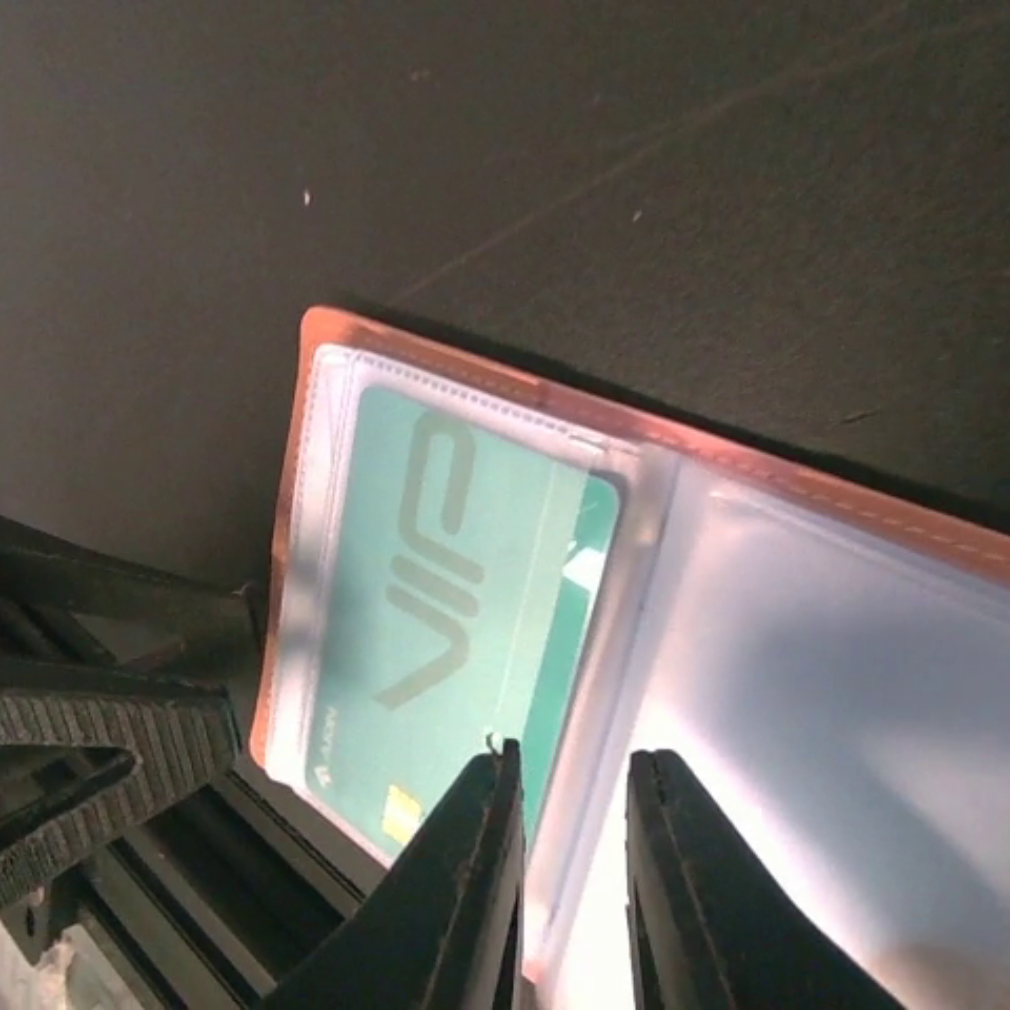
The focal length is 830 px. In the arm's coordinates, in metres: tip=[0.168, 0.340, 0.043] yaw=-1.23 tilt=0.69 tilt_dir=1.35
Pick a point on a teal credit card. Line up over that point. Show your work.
Teal credit card: pixel (472, 546)
Spot straight below the gripper: (678, 727)
Offset right in the image ≈ -0.037 m
Offset up in the image ≈ 0.023 m
Image right, in the arm's axes = (cos(yaw), sin(yaw)) = (cos(-1.23), sin(-1.23)) = (0.334, -0.942)
Image up, in the arm's axes = (-sin(yaw), cos(yaw)) = (0.942, 0.334)
Move = offset right × image right + offset up × image up = -0.037 × (0.334, -0.942) + 0.023 × (0.942, 0.334) = (0.009, 0.043) m
Goal = tip + move = (0.168, 0.340) + (0.009, 0.043) = (0.177, 0.383) m
Distance to move = √(0.009² + 0.043²) = 0.044 m
Lined up already (within 0.02 m)? 0.044 ≥ 0.02, so no
